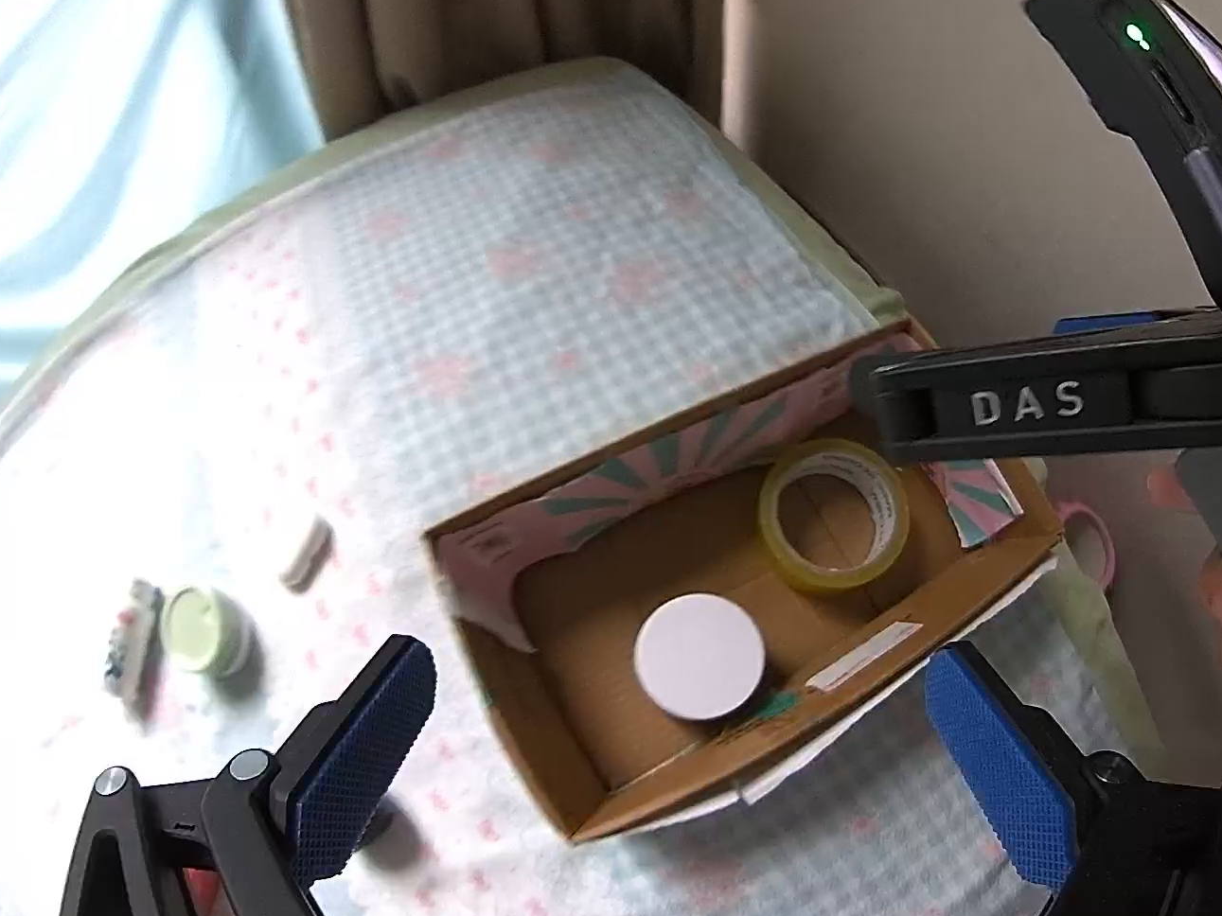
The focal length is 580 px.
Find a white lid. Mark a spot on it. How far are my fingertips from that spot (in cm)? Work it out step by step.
Where the fingertips would meet: at (681, 629), depth: about 13.1 cm
White lid: at (700, 656), depth: about 30.2 cm
Forward = object depth - fingertip depth = 30.2 - 13.1 = 17.1 cm
Right of the fingertips: about 1.0 cm
Down from the fingertips: about 6.1 cm
Total distance = sqrt(forward^2 + right^2 + down^2) = sqrt(17.1^2 + 1.0^2 + 6.1^2) = 18.2 cm
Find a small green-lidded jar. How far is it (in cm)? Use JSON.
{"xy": [206, 634], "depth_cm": 30.0}
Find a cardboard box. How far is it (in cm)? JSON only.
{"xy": [606, 763], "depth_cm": 32.2}
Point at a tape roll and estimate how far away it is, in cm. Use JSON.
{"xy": [842, 459], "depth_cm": 36.8}
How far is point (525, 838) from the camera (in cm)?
30.6
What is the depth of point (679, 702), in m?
0.291
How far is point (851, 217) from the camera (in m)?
0.688
